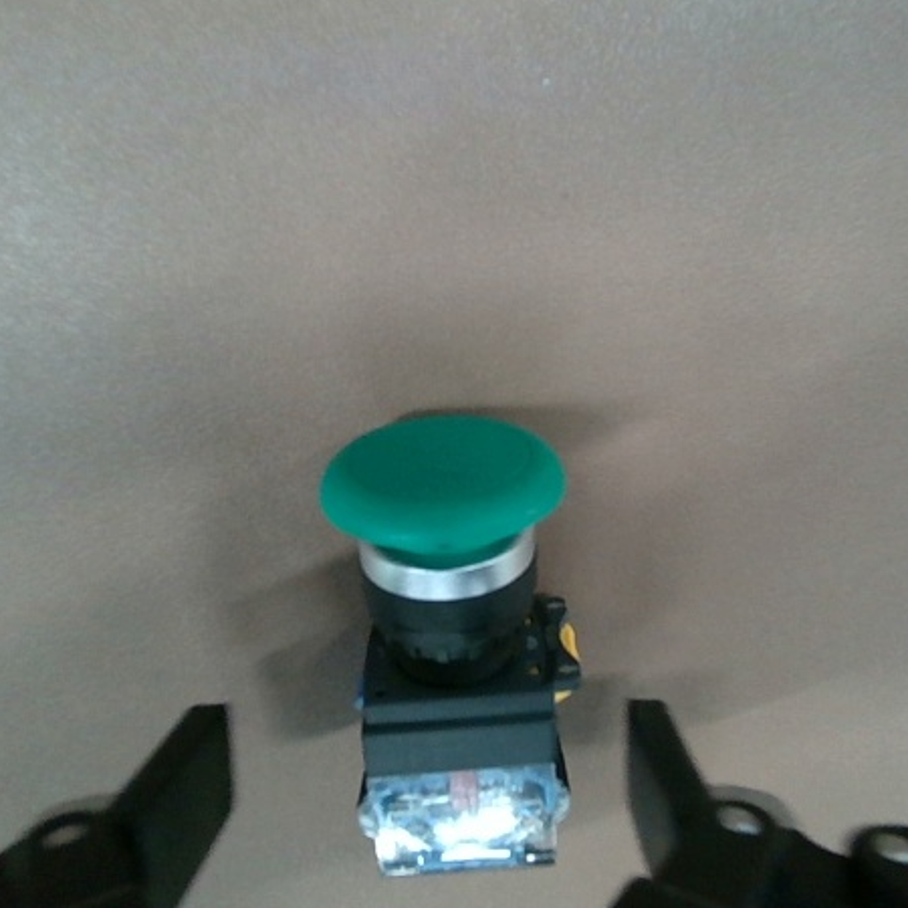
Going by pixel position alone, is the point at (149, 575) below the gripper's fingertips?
no

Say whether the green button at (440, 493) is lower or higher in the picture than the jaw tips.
higher

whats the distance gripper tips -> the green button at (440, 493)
7.1 centimetres

